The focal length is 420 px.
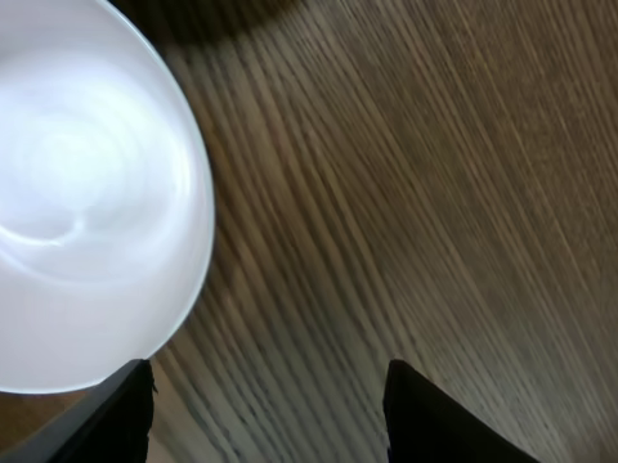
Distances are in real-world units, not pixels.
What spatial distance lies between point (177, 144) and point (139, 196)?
0.024m

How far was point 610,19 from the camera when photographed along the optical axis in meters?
0.140

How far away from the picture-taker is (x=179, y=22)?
0.131 metres

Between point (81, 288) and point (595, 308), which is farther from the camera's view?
point (595, 308)

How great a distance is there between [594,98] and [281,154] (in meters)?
0.106

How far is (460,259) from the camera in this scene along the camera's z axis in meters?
0.162

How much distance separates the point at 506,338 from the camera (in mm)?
174

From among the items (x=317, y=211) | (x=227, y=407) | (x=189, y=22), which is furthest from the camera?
(x=227, y=407)

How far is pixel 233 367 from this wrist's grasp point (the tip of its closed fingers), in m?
0.083

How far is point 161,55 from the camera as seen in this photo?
134mm

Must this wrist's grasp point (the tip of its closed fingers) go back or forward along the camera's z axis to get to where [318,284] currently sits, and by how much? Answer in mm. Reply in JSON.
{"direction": "forward", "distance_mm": 68}

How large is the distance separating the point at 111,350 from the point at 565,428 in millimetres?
191

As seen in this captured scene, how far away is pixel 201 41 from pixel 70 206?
2.99 inches

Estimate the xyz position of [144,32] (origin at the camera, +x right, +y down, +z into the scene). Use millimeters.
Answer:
(-54, -65, 132)

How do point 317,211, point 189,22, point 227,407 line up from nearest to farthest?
point 189,22 → point 317,211 → point 227,407

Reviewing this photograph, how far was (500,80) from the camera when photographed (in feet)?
0.471

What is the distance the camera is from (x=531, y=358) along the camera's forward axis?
17.8cm

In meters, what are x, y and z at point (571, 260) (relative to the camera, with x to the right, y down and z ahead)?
(0.098, 0.011, 0.165)

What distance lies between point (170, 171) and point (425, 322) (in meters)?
0.113

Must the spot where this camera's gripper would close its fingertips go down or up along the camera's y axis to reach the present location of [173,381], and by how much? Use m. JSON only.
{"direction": "down", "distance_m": 0.030}

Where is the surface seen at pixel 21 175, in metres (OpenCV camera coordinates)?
(-0.104, -0.020, 0.142)

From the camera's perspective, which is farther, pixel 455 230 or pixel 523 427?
pixel 523 427

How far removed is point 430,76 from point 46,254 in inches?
5.93

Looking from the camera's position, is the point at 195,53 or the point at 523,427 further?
the point at 523,427

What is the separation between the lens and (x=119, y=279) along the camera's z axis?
0.482ft

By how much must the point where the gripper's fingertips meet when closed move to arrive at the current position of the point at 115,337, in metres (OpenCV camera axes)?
(-0.055, 0.001, 0.039)

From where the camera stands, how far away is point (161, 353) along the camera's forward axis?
168 mm
